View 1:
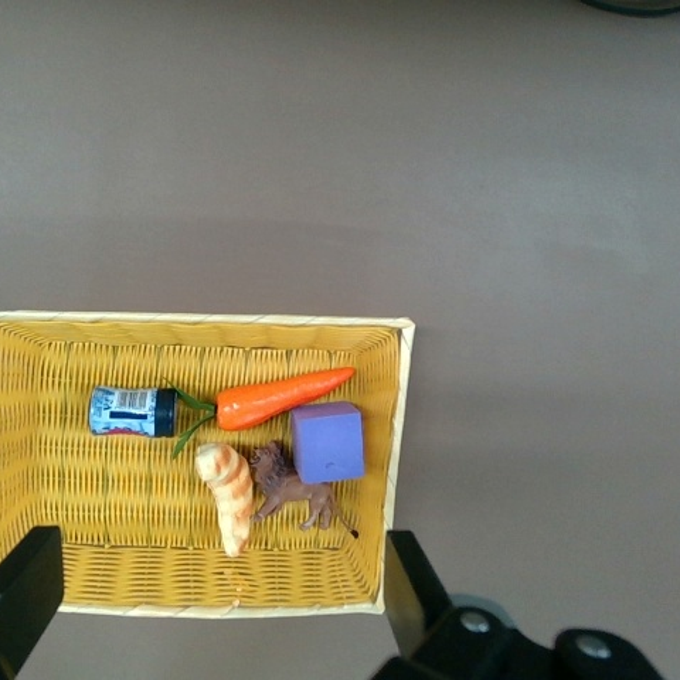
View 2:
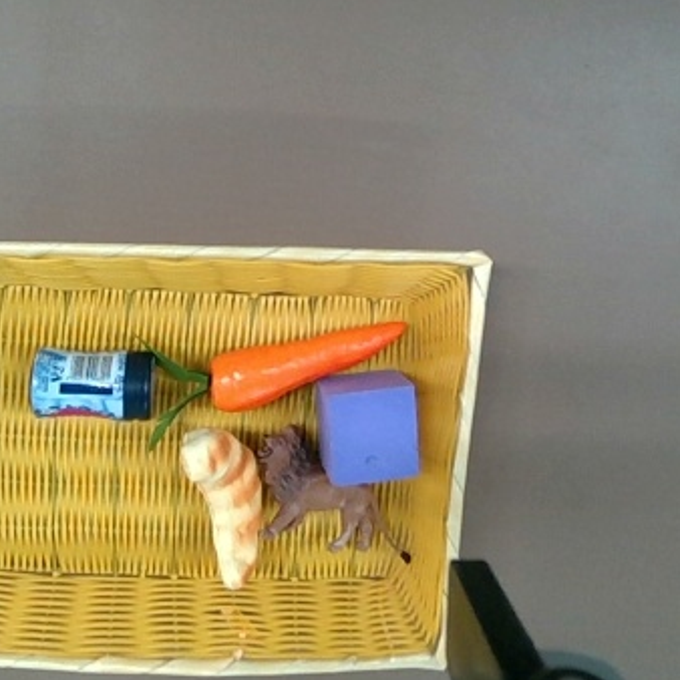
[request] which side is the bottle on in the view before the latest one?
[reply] Left
